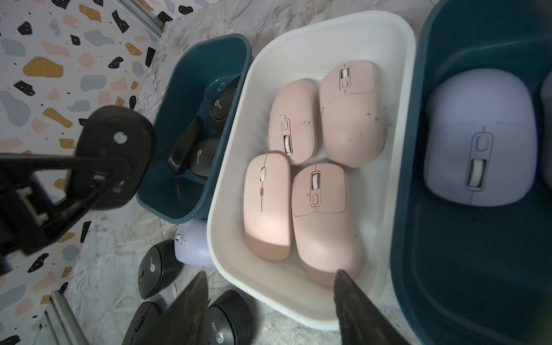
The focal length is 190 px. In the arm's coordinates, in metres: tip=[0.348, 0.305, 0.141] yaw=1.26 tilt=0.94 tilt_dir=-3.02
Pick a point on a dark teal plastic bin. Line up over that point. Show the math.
Dark teal plastic bin: pixel (177, 198)
Spot straight below the gripper: (324, 268)
Error right in the picture ~ -0.244 m
Error up in the picture ~ 0.087 m
Picture right, in the arm's axes = (cos(yaw), sin(yaw)) = (cos(1.26), sin(1.26)) = (0.306, 0.952)
Picture up, in the arm's axes = (-sin(yaw), cos(yaw)) = (-0.952, 0.306)
Move = error right * picture right + error up * picture up = -0.244 * (0.306, 0.952) + 0.087 * (-0.952, 0.306) = (-0.157, -0.206) m
Target = tip + move = (0.348, 0.305) + (-0.157, -0.206) = (0.191, 0.099) m
Length of the move = sqrt((-0.157)**2 + (-0.206)**2) = 0.259 m
Lined up before the move (within 0.02 m)? 0.259 >= 0.02, so no
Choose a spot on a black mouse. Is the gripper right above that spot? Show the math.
Black mouse: pixel (204, 152)
Spot straight below the gripper: (324, 268)
Error right in the picture ~ -0.159 m
Error up in the picture ~ 0.135 m
Picture right, in the arm's axes = (cos(yaw), sin(yaw)) = (cos(1.26), sin(1.26)) = (0.306, 0.952)
Picture up, in the arm's axes = (-sin(yaw), cos(yaw)) = (-0.952, 0.306)
Move = error right * picture right + error up * picture up = -0.159 * (0.306, 0.952) + 0.135 * (-0.952, 0.306) = (-0.177, -0.110) m
Target = tip + move = (0.348, 0.305) + (-0.177, -0.110) = (0.171, 0.195) m
Length of the move = sqrt((-0.177)**2 + (-0.110)**2) = 0.208 m
Lined up (within 0.02 m)? 0.208 >= 0.02, so no
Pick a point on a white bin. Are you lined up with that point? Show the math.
White bin: pixel (372, 35)
Spot straight below the gripper: (324, 268)
Error right in the picture ~ 0.070 m
Error up in the picture ~ 0.187 m
Picture right, in the arm's axes = (cos(yaw), sin(yaw)) = (cos(1.26), sin(1.26)) = (0.306, 0.952)
Picture up, in the arm's axes = (-sin(yaw), cos(yaw)) = (-0.952, 0.306)
Move = error right * picture right + error up * picture up = 0.070 * (0.306, 0.952) + 0.187 * (-0.952, 0.306) = (-0.157, 0.124) m
Target = tip + move = (0.348, 0.305) + (-0.157, 0.124) = (0.191, 0.429) m
Length of the move = sqrt((-0.157)**2 + 0.124**2) = 0.200 m
Lined up (within 0.02 m)? 0.200 >= 0.02, so no
